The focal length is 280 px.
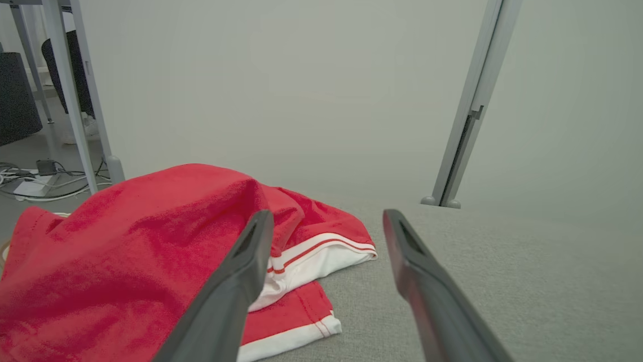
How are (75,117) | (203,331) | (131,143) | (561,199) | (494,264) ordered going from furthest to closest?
(75,117), (131,143), (561,199), (494,264), (203,331)

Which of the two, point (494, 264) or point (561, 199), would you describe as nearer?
point (494, 264)

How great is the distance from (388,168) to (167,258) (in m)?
0.64

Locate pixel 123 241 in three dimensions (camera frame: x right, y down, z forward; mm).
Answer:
(-131, 40, 182)

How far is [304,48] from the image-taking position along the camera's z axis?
2.203ft

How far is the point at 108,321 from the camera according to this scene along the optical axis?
0.18 metres

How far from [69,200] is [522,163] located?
159.3cm

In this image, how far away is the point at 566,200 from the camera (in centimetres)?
71.4

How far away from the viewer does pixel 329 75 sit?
68.6 cm

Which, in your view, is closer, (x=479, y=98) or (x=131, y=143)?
(x=479, y=98)

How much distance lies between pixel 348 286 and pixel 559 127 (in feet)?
2.38

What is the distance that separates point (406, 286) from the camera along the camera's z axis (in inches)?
3.03

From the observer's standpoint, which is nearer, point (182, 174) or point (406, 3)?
point (182, 174)

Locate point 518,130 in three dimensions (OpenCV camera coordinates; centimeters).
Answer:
(49.4, -12.7, 67.1)

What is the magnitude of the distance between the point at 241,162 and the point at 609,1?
0.95 metres

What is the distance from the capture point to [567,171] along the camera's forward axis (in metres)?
0.69

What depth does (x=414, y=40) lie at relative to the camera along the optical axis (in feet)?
2.08

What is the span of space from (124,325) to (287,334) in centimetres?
11.1

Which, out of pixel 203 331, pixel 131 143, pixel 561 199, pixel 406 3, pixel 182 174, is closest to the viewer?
pixel 203 331

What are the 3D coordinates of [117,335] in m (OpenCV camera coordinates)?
(-0.138, 0.104, 0.180)

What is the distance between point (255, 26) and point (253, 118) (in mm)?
214

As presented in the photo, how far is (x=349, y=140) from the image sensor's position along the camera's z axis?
741mm

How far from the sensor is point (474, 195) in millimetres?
756
